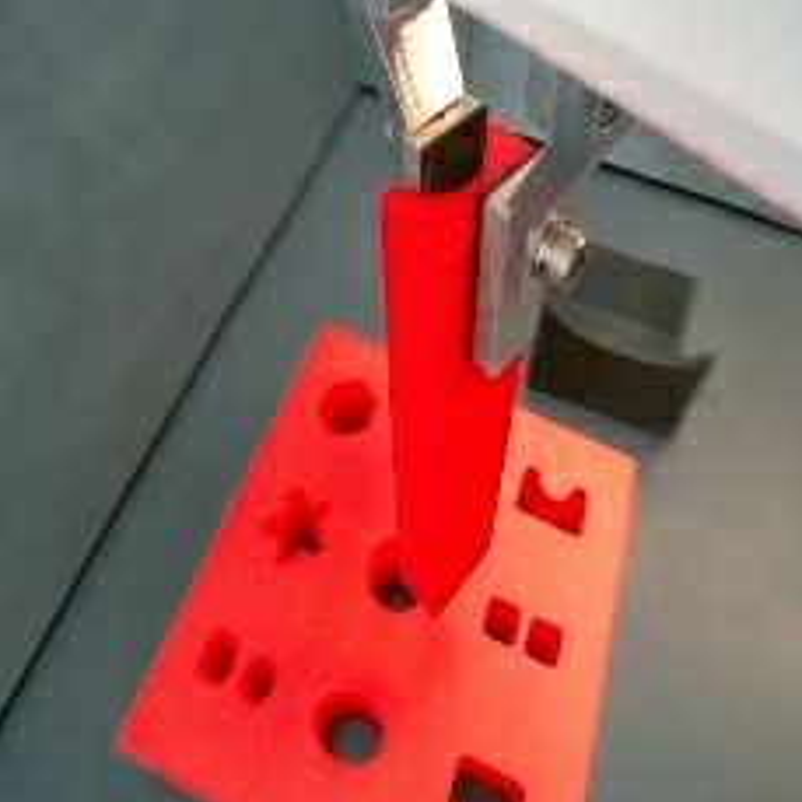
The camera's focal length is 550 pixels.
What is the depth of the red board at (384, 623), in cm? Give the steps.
Physical span ≈ 22.6 cm
Endpoints: (214, 549), (596, 716)
Span in pixels = √((596 − 214)² + (716 − 549)²) = 417 px
Distance = focal length × physical span ÷ span in pixels = 550 × 22.6 ÷ 417 = 29.8 cm
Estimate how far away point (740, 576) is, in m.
0.378
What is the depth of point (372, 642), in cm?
30.2
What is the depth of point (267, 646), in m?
0.299
